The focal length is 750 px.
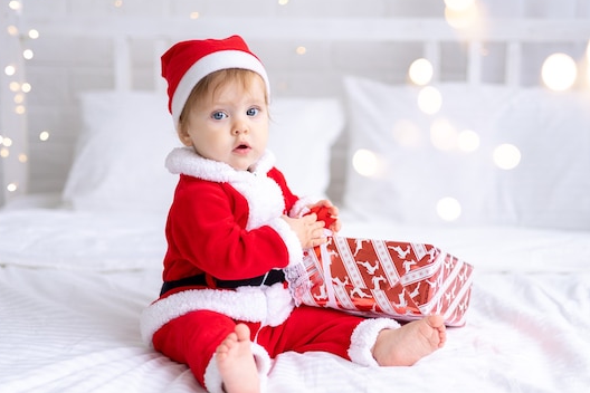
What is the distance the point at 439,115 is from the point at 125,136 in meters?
0.83

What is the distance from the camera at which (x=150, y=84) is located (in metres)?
2.39

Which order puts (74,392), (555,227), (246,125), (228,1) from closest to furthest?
(74,392), (246,125), (555,227), (228,1)

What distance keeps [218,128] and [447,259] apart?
389mm

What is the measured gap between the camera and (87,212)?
1888mm

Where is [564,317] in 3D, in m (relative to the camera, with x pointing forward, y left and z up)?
(1.19, -0.43, -0.19)

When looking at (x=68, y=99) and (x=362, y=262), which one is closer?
(x=362, y=262)

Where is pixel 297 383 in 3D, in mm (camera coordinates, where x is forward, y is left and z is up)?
(919, -3, -231)

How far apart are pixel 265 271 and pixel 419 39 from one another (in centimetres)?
130

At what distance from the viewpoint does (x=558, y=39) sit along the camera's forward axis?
6.86ft

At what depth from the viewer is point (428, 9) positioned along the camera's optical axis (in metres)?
2.27

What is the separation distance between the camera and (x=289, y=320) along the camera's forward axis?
43.4 inches

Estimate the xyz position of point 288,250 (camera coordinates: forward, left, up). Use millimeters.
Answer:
(1006, 8, -73)

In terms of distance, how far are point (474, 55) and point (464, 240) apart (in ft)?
2.44

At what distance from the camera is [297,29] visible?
6.97 feet

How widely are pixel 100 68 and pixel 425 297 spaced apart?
5.41 feet

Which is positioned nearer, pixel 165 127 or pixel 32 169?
pixel 165 127

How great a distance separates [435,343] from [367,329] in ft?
0.31

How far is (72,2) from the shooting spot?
235 cm

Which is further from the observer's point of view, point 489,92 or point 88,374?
point 489,92

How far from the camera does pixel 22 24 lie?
2.15 m

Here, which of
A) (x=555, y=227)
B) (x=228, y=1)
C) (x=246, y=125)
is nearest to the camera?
(x=246, y=125)

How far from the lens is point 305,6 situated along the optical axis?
91.0 inches
